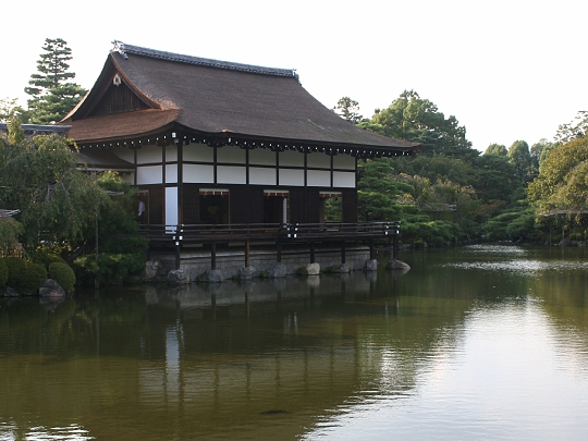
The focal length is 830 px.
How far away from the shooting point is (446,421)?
9.05 metres

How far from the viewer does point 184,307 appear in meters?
18.4

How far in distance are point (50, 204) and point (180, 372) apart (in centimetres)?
953

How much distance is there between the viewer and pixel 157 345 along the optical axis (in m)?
13.7

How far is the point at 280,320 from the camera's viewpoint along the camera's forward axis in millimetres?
16578

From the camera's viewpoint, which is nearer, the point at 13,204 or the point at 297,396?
the point at 297,396

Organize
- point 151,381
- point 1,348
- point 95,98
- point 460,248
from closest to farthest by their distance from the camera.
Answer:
point 151,381, point 1,348, point 95,98, point 460,248

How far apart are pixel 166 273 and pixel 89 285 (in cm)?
230

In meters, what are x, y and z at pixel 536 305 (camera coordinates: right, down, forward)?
(5.67, 1.99, 19.20)

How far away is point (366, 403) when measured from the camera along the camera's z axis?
9908 millimetres

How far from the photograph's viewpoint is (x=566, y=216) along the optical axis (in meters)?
48.4

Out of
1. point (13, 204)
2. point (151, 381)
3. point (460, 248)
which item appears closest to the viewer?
point (151, 381)

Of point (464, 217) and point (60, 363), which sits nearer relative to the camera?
point (60, 363)

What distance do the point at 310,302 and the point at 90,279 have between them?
6577 millimetres

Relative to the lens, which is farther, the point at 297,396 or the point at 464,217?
the point at 464,217

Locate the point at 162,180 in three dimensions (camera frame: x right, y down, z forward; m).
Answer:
(-3.94, -1.21, 24.86)

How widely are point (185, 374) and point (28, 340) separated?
4.02 metres

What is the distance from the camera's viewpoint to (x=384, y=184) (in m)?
33.8

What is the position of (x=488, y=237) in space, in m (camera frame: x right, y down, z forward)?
(12.73, 1.14, 53.89)

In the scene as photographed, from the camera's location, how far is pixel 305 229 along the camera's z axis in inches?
1078

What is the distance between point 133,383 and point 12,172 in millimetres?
10784

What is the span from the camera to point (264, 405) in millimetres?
9769

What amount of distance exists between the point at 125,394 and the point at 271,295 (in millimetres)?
10804
